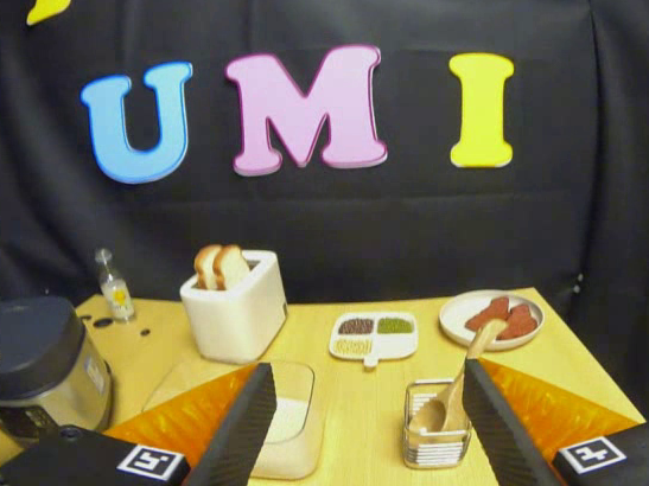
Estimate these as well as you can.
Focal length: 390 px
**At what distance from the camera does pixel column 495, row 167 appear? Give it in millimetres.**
Around 858 millimetres.

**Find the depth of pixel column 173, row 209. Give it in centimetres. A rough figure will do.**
Somewhere near 88 centimetres.

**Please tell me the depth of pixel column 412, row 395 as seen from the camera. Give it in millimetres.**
Somewhere near 433 millimetres.

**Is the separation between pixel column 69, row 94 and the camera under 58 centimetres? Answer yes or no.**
No

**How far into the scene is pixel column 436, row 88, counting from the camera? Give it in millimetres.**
793 millimetres or so.

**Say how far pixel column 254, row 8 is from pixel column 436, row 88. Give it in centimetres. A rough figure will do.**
~49 centimetres

